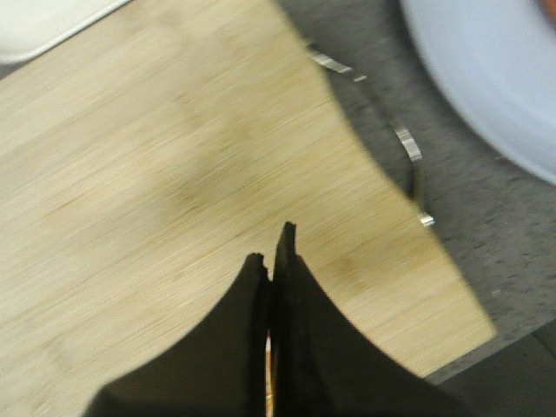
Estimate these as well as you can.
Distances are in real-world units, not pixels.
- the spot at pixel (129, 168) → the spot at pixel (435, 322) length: 17 cm
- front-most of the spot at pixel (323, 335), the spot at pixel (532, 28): The spot at pixel (323, 335)
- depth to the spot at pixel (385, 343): 22 cm
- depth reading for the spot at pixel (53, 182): 22 cm
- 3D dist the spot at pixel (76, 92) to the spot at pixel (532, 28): 24 cm
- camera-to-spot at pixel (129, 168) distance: 22 cm
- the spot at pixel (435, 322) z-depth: 22 cm
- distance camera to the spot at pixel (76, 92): 22 cm
